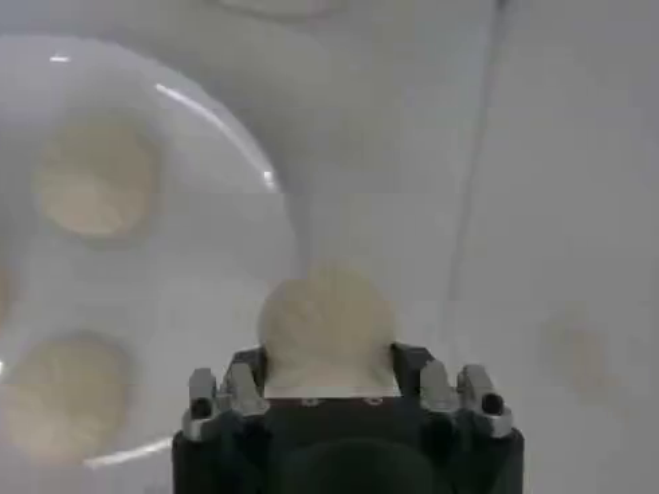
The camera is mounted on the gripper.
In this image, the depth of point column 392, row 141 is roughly 428 mm.
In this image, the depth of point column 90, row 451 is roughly 303 mm.
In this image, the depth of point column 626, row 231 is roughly 325 mm.
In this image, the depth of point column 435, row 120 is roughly 450 mm.
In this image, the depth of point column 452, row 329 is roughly 449 mm.
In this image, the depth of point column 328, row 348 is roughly 195 mm.
